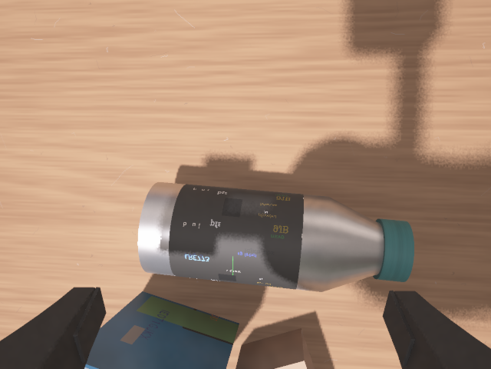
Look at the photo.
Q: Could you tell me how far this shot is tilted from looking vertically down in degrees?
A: 7 deg
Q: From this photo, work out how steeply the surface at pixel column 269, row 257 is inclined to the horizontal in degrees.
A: 9 deg
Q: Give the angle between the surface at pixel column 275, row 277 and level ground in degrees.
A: 37 deg
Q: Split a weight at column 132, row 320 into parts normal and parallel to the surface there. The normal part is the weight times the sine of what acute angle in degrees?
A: 0 deg
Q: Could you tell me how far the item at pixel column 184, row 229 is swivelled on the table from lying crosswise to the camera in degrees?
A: 4 deg
